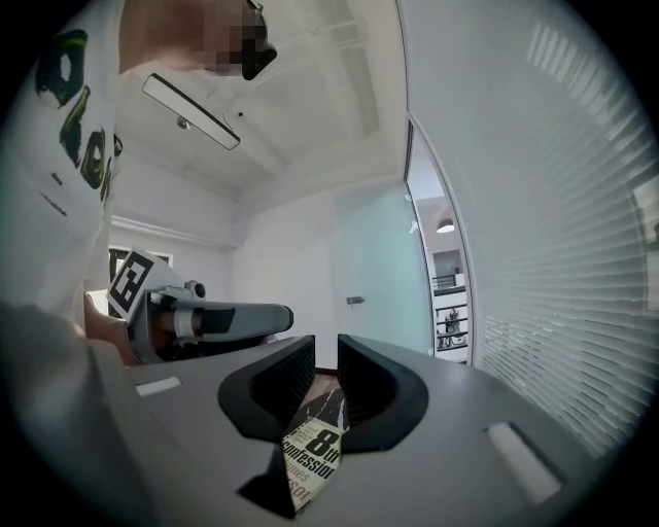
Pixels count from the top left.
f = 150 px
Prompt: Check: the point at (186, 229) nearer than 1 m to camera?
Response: no

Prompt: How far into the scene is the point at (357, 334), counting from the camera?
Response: 173.9 cm

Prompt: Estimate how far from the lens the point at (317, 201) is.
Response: 242.9 cm

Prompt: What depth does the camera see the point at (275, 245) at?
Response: 229.1 cm

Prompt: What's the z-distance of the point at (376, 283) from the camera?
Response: 180.5 cm

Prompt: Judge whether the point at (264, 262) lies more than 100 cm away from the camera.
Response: yes

